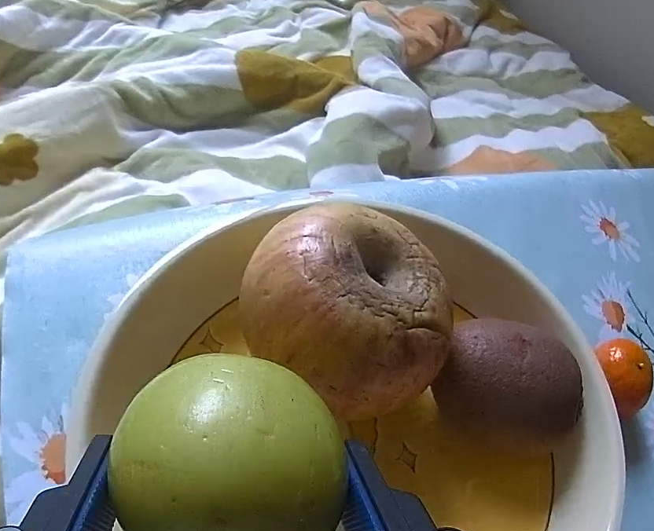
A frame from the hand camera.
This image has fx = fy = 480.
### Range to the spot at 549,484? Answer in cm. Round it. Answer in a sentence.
The z-distance from the camera to the spot at 549,484 is 17 centimeters.

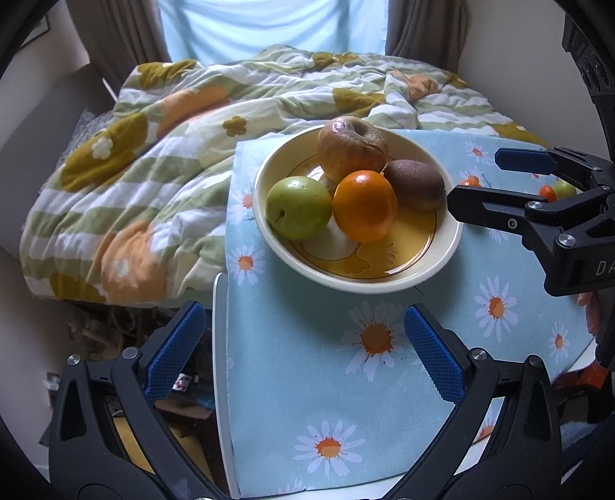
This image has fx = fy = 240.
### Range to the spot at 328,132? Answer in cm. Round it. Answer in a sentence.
The z-distance from the camera to the spot at 328,132 is 20 centimeters.

